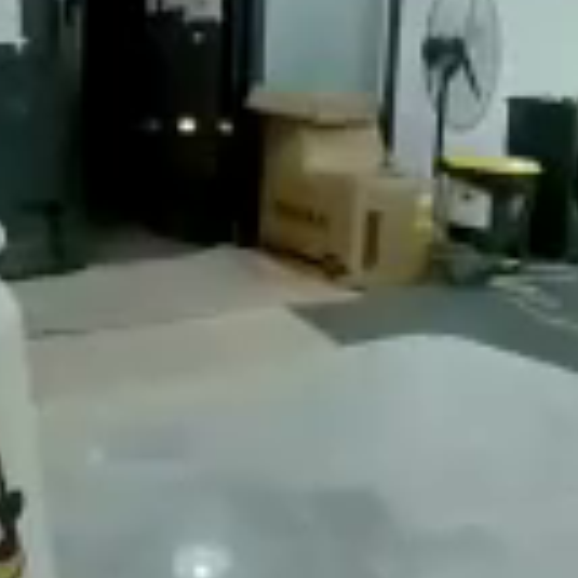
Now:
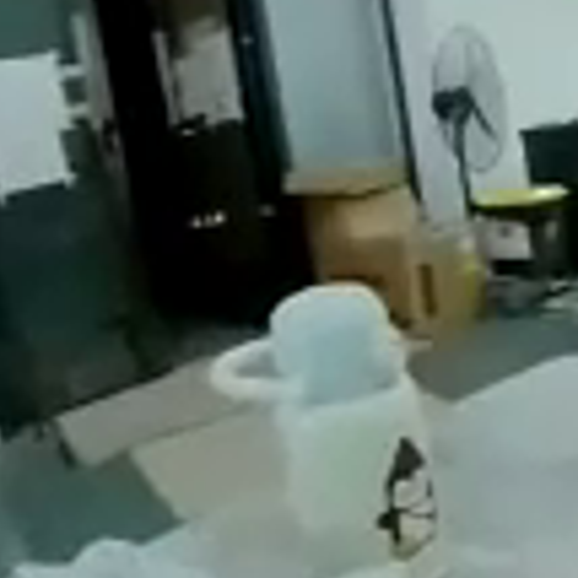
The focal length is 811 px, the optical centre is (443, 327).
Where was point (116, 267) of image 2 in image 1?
[51, 148]
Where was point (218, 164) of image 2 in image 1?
[185, 64]
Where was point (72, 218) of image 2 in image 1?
[14, 87]
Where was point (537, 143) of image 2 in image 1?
[522, 113]
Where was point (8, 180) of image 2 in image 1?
out of view
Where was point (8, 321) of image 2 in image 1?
out of view
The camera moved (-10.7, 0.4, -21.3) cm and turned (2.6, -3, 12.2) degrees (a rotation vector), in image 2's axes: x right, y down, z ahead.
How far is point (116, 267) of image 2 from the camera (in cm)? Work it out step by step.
Match in image 1: (51, 148)
Lens distortion: too large to triangulate
Estimated depth ≈ 341.6 cm
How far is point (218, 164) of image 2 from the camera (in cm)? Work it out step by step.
Match in image 1: (185, 64)
Lens distortion: too large to triangulate
Estimated depth ≈ 403.9 cm
